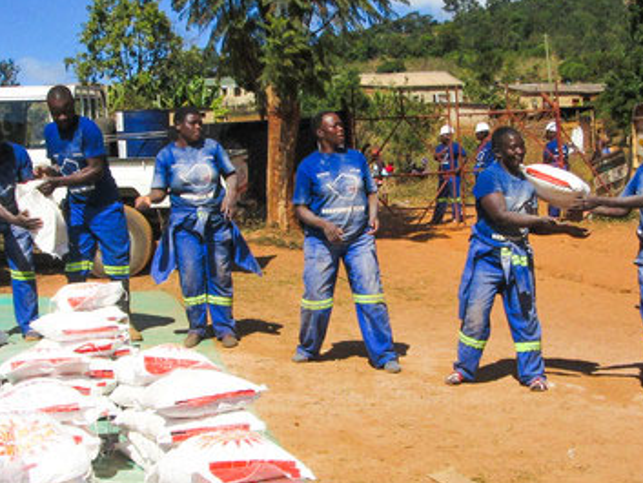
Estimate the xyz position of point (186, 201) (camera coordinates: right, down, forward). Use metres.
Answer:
(-0.98, -0.29, 7.22)

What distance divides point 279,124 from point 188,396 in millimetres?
10510

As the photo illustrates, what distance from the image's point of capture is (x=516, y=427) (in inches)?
215

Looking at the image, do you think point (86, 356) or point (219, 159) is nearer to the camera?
point (86, 356)

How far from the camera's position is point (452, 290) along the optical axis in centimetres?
1122

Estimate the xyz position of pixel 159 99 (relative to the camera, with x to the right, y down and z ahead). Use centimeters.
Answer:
(-333, -294, 2060)

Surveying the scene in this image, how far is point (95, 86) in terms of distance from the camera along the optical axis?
39.2 ft

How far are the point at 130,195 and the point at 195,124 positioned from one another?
13.1 feet

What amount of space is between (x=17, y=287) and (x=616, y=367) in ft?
14.7

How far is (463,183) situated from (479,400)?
46.8 feet

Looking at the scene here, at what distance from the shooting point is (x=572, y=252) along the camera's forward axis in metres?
13.7

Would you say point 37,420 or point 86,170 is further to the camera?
point 86,170

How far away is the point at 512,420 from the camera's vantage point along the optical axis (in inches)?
221

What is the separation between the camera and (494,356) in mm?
7542

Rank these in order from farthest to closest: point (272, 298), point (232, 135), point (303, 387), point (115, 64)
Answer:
1. point (115, 64)
2. point (232, 135)
3. point (272, 298)
4. point (303, 387)

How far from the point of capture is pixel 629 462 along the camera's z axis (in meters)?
4.83

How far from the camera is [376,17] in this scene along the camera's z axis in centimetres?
1381

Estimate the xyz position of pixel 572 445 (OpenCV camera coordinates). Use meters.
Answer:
(1.35, 1.09, 5.11)

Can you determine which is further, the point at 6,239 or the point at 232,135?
the point at 232,135

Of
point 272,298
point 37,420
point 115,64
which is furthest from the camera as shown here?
point 115,64

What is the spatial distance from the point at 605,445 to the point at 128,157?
7.76m

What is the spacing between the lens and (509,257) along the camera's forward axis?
6.08 meters

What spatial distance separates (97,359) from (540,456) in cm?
245
